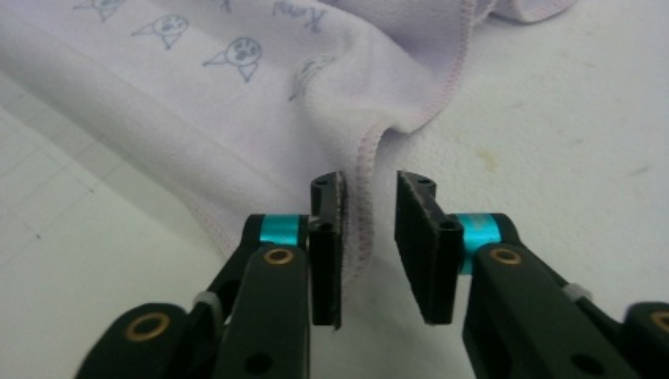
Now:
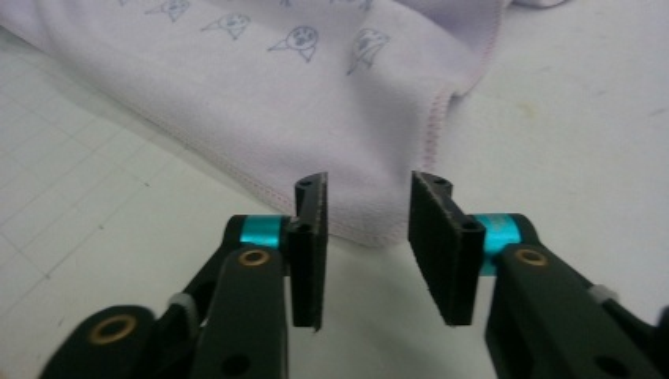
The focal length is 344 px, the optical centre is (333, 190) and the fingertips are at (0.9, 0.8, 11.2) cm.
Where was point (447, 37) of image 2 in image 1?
[406, 59]
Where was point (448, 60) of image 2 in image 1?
[401, 90]
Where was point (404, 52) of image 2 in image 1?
[348, 79]
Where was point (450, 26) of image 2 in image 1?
[411, 46]
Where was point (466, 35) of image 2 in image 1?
[429, 58]
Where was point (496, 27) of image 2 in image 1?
[462, 52]
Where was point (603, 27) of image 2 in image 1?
[592, 53]
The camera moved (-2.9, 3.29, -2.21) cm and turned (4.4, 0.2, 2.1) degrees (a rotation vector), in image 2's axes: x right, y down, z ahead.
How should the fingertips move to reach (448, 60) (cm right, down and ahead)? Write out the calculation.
Match in image 1: (401, 90)
Lens distortion: small
Without the rotation = (401, 90) rotated by (-4.4, -0.2, -2.1) degrees = (395, 116)
Shift in y = 116 - 60 = 56 px
Pixels from centre = 116 - 190 = -74 px
Depth = (focal length * move down - pixels from centre * move ahead) / shift = (344 * 3.29 - (-74) * (-2.21)) / 56 = (1131.76 - 163.54) / 56 = 968.22 / 56 = 17.3 cm
Right of the camera = (x - centre x) * depth / focal length = (448 - 333) * 17.3 / 344 = 5.8 cm
Down from the camera = (y - centre y) * depth / focal length = (60 - 190) * 17.3 / 344 = -6.5 cm
Offset = (right, down, depth) - fingertips = (5.8, -6.5, 17.3) - (0.9, 0.8, 11.2) = (4.9, -7.3, 6.1) cm
Between the fingers? no
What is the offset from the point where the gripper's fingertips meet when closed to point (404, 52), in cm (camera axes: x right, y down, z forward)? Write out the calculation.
Match in image 1: (348, 79)
Lens distortion: small
Without the rotation = (348, 79) rotated by (-4.4, -0.2, -2.1) degrees = (343, 107)
Shift in x = 343 - 404 = -61 px
Pixels from centre = 343 - 333 = 10 px
Depth = (focal length * move right - pixels from centre * move ahead) / shift = (344 * (-2.9) - 10 * (-2.21)) / (-61) = (-997.6 - (-22.1)) / (-61) = -975.5 / (-61) = 16.0 cm
Right of the camera = (x - centre x) * depth / focal length = (404 - 333) * 16.0 / 344 = 3.3 cm
Down from the camera = (y - centre y) * depth / focal length = (52 - 190) * 16.0 / 344 = -6.4 cm
Offset = (right, down, depth) - fingertips = (3.3, -6.4, 16.0) - (0.9, 0.8, 11.2) = (2.4, -7.2, 4.8) cm
Between the fingers? no
